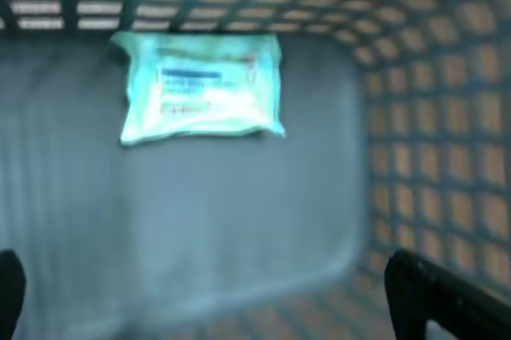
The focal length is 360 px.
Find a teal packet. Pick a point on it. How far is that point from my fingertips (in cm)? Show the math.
Where the fingertips would meet: at (205, 269), depth ≈ 9.5 cm
Teal packet: at (202, 86), depth ≈ 26.7 cm
Ahead = object depth − fingertip depth = 26.7 − 9.5 = 17.2 cm
Right of the fingertips ≈ -0.4 cm
Down from the fingertips ≈ -7.5 cm
Straight-line distance = √(ahead² + right² + down²) = √(17.2² + (-0.4)² + (-7.5)²) = 18.8 cm
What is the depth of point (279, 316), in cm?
28.6
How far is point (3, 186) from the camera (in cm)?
24.8
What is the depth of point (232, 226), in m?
0.301
